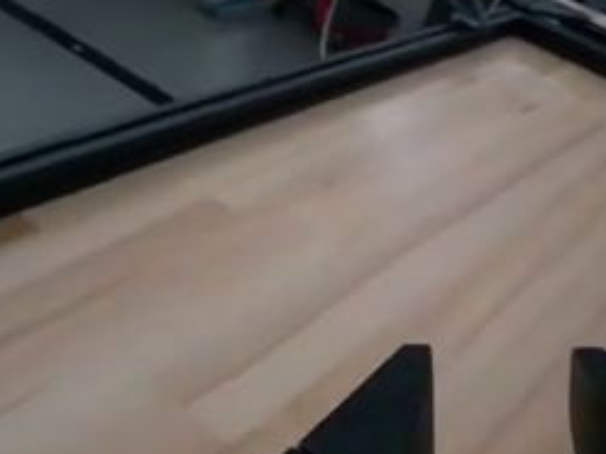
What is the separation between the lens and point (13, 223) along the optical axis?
0.367 metres

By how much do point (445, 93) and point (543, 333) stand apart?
26.0 centimetres

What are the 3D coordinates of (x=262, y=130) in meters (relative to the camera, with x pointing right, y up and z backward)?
(-0.022, 0.057, -0.480)

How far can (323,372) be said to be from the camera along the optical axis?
320 millimetres

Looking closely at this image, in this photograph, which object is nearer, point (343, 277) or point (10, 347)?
point (10, 347)

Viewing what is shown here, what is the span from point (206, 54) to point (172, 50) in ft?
0.383

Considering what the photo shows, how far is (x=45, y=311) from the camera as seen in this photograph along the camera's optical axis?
325 millimetres

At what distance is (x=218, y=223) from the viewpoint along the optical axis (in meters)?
0.393

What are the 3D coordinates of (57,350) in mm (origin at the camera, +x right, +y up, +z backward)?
(-88, -46, -308)

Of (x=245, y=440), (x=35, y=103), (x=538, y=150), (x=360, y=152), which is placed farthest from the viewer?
(x=35, y=103)

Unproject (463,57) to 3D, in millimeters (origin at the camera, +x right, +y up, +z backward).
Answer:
(133, 140, -647)

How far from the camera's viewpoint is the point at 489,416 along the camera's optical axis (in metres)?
0.311

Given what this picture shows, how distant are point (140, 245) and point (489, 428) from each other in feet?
0.571

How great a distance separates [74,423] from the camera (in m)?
0.281

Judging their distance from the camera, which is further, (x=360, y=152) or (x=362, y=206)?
(x=360, y=152)

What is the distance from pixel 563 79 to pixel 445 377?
40.3cm

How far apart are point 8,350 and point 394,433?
0.257 metres

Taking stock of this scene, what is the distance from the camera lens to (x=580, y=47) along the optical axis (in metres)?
0.686

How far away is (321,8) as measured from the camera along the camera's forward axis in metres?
3.205

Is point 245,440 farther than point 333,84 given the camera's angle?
No

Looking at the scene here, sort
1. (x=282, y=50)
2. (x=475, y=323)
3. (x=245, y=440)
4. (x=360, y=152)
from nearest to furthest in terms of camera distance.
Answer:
(x=245, y=440) → (x=475, y=323) → (x=360, y=152) → (x=282, y=50)

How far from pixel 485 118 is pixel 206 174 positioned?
0.222m

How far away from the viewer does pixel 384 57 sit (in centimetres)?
57.3
